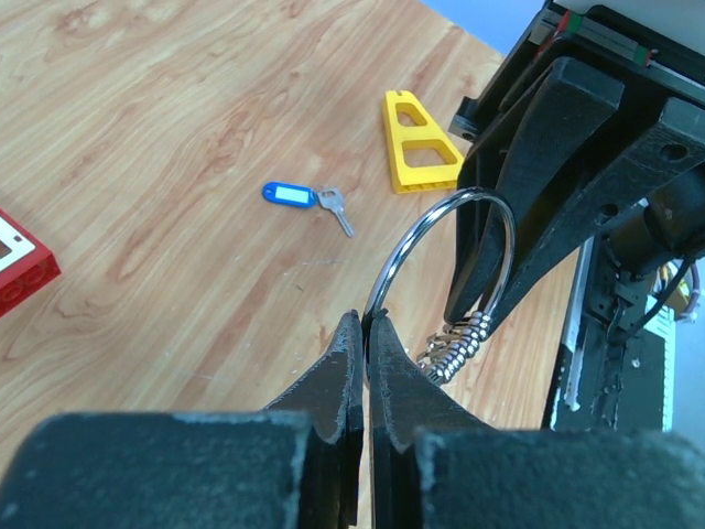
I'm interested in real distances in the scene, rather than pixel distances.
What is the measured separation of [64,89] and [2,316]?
0.682ft

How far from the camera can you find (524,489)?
0.101ft

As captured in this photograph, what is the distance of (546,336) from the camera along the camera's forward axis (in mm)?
454

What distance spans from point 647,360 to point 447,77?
0.400m

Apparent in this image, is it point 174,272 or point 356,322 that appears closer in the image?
point 356,322

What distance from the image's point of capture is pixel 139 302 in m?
0.353

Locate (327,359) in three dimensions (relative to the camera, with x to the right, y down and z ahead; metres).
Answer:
(-0.005, 0.021, 0.106)

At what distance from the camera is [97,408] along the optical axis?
31.3 centimetres

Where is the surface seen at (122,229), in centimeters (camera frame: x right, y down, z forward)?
(-17.7, -2.7, 37.4)

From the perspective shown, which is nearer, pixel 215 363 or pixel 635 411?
pixel 215 363

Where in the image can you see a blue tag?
(293,196)

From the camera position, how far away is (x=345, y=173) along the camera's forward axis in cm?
47.0

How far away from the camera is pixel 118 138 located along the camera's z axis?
0.411 m

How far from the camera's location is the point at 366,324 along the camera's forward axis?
0.444ft

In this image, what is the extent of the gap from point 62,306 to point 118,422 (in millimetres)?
353

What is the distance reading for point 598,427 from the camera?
42.3 centimetres

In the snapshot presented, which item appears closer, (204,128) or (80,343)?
(80,343)

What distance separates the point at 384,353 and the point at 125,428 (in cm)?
7.9

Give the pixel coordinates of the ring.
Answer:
[414, 238]
